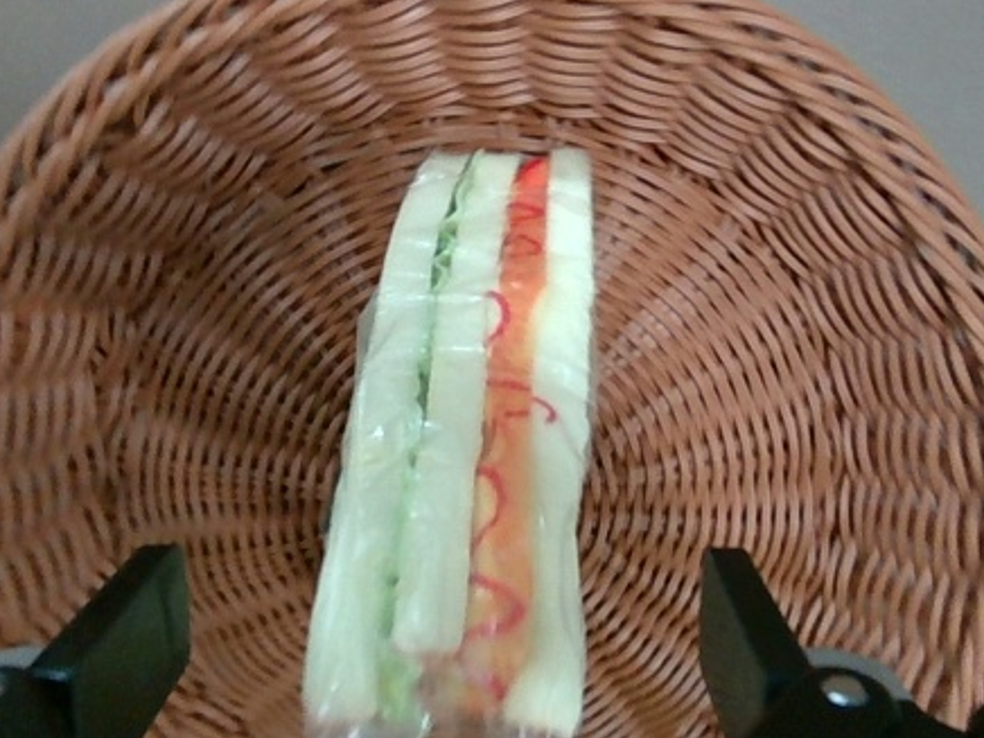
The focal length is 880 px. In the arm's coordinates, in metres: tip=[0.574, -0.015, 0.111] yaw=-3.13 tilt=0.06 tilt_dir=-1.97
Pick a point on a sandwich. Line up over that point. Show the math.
Sandwich: pixel (466, 450)
Spot straight below the gripper: (451, 560)
Error right in the image ≈ 0.003 m
Error up in the image ≈ 0.017 m
Image right, in the arm's axes = (cos(yaw), sin(yaw)) = (cos(-3.13), sin(-3.13)) = (-1.000, -0.012)
Image up, in the arm's axes = (-sin(yaw), cos(yaw)) = (0.012, -1.000)
Move = error right × image right + error up × image up = 0.003 × (-1.000, -0.012) + 0.017 × (0.012, -1.000) = (-0.003, -0.017) m
Target = tip + move = (0.574, -0.015) + (-0.003, -0.017) = (0.571, -0.032) m
Distance to move = √((-0.003)² + (-0.017)²) = 0.017 m
Lined up before moving (within 0.02 m)? 0.017 < 0.02, so yes
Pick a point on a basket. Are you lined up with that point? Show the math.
Basket: pixel (127, 314)
Spot straight below the gripper: (451, 560)
Error right in the image ≈ -0.094 m
Error up in the image ≈ 0.035 m
Image right, in the arm's axes = (cos(yaw), sin(yaw)) = (cos(-3.13), sin(-3.13)) = (-1.000, -0.012)
Image up, in the arm's axes = (-sin(yaw), cos(yaw)) = (0.012, -1.000)
Move = error right × image right + error up × image up = -0.094 × (-1.000, -0.012) + 0.035 × (0.012, -1.000) = (0.094, -0.034) m
Target = tip + move = (0.574, -0.015) + (0.094, -0.034) = (0.668, -0.049) m
Distance to move = √(0.094² + (-0.034)²) = 0.100 m
Lined up (within 0.02 m)? 0.100 ≥ 0.02, so no
